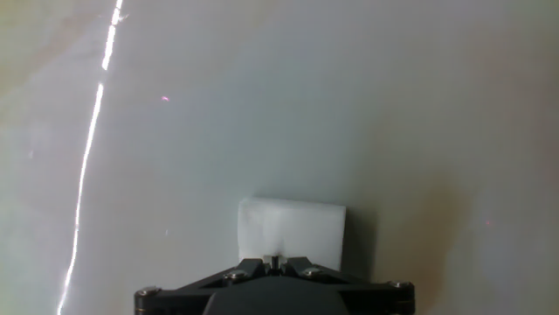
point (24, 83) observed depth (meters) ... 0.298
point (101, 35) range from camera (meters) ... 0.293
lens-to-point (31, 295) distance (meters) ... 0.289
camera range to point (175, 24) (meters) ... 0.287
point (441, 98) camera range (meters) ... 0.264
